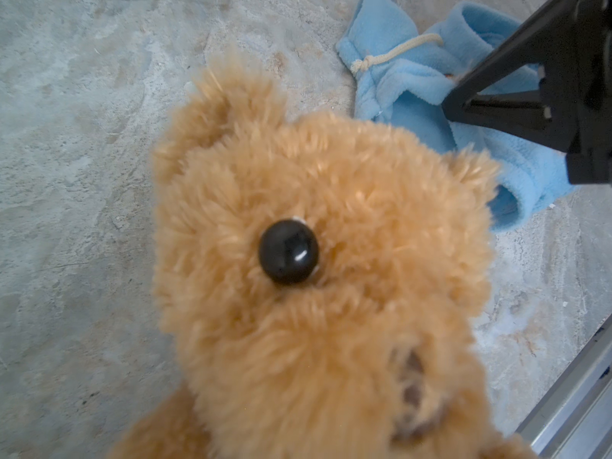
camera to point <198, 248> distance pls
Roughly 6.9cm from the viewpoint.

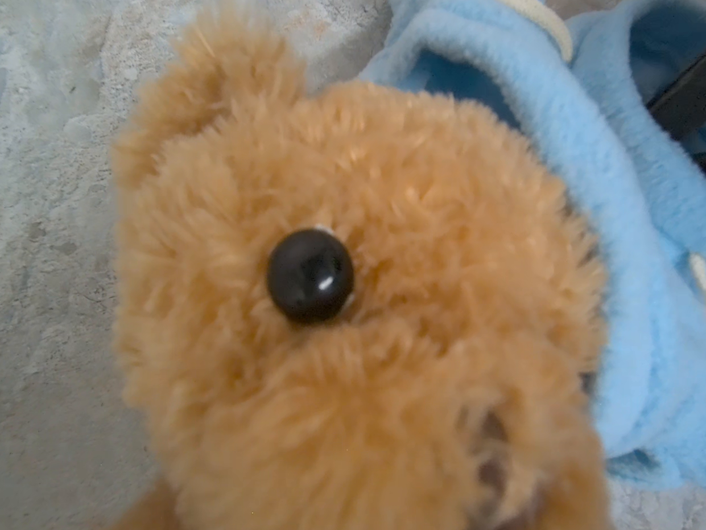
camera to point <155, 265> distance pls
Roughly 7.2cm from the viewpoint.

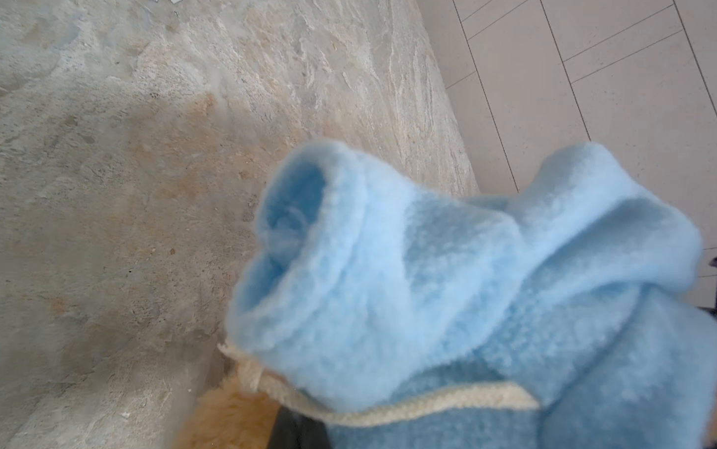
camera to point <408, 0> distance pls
Roughly 66.8cm from the viewpoint.

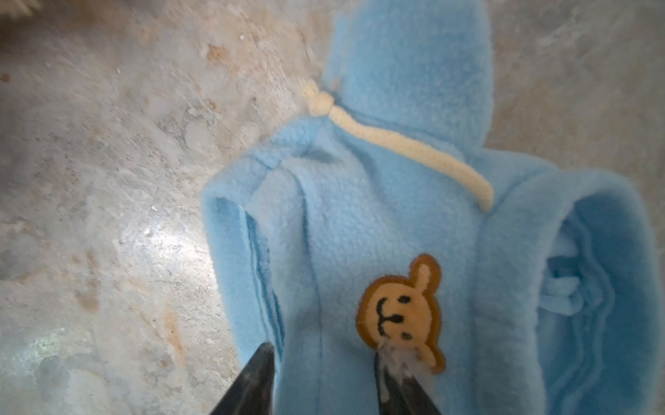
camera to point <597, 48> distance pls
Roughly 9.9cm from the viewpoint.

